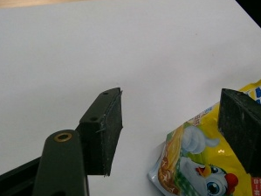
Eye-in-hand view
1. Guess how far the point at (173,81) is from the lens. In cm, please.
30.6 cm.
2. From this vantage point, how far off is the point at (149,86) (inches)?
11.2 in.
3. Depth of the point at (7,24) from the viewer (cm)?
25.9 cm.
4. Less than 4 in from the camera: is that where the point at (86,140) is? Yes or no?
Yes.
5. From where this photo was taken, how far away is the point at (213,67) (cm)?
36.0 cm.
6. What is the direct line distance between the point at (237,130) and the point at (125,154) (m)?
0.160 m.
